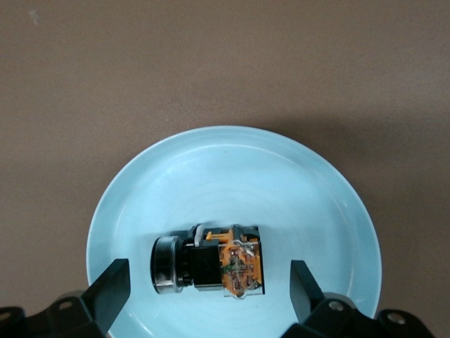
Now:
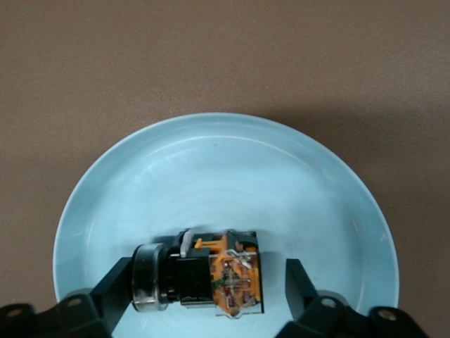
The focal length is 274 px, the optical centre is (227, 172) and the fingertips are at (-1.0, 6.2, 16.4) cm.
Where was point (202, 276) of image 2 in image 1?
[213, 262]
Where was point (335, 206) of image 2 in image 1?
[327, 205]
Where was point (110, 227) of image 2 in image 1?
[134, 223]
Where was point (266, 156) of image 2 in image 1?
[269, 162]
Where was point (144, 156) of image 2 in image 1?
[164, 162]
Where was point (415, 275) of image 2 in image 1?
[397, 266]
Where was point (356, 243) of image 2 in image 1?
[345, 237]
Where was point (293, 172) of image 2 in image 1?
[292, 176]
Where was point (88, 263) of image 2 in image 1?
[114, 253]
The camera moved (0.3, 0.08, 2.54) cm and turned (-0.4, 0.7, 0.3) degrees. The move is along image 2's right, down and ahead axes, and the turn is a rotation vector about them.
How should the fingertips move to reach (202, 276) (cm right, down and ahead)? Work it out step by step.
Match in image 1: (213, 262)
Lens distortion: small
Corrected for the turn = (213, 262) rotated by (0.4, -0.7, -0.3) degrees = (210, 260)
Shift in y = 260 - 276 = -16 px
Pixels from centre = 260 - 172 = 88 px
Depth = (focal length * move down - pixels from centre * move ahead) / shift = (274 * 0.08 - 88 * 2.54) / (-16) = (21.92 - 223.52) / (-16) = -201.6 / (-16) = 12.6 cm
Right of the camera = (x - centre x) * depth / focal length = (202 - 227) * 12.6 / 274 = -1.1 cm
Down from the camera = (y - centre y) * depth / focal length = (276 - 172) * 12.6 / 274 = 4.8 cm
From the fingertips = (right, down, depth) - fingertips = (-1.1, 4.8, 12.6) - (-1.0, 6.2, 16.4) = (-0.1, -1.4, -3.8) cm
Would the fingertips close on that exact spot? maybe
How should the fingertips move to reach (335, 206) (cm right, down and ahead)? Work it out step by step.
Match in image 1: (327, 205)
Lens distortion: small
Corrected for the turn = (327, 205) rotated by (0.4, -0.7, -0.3) degrees = (323, 202)
Shift in x = 323 - 335 = -12 px
Pixels from centre = 323 - 227 = 96 px
Depth = (focal length * move right - pixels from centre * move ahead) / shift = (274 * 0.3 - 96 * 2.54) / (-12) = (82.2 - 243.84) / (-12) = -161.64 / (-12) = 13.5 cm
Right of the camera = (x - centre x) * depth / focal length = (335 - 227) * 13.5 / 274 = 5.3 cm
Down from the camera = (y - centre y) * depth / focal length = (206 - 172) * 13.5 / 274 = 1.7 cm
From the fingertips = (right, down, depth) - fingertips = (5.3, 1.7, 13.5) - (-1.0, 6.2, 16.4) = (6.3, -4.5, -2.9) cm
Would the fingertips close on that exact spot? no
